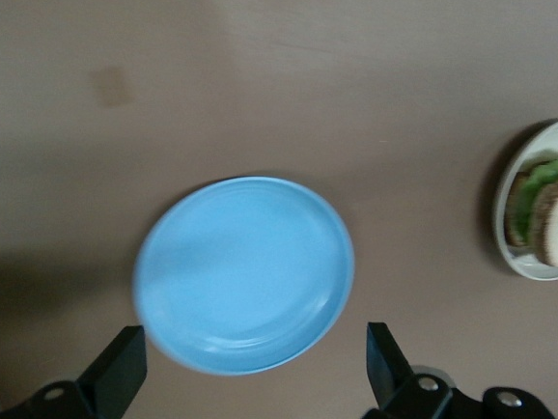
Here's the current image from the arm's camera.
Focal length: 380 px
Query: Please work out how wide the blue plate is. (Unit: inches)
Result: About 8.2 inches
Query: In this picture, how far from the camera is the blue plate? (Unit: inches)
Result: About 14.2 inches
